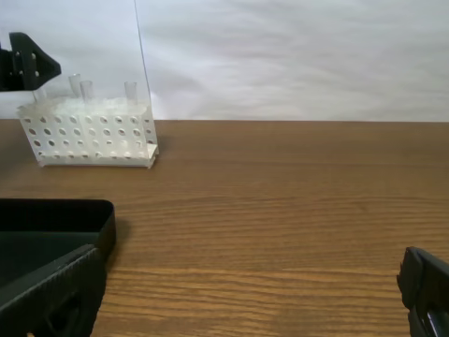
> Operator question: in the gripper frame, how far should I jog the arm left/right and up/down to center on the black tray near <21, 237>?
You'd move 0.27 meters to the left and 0.16 meters down.
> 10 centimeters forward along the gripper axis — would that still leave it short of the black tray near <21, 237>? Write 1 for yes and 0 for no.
1
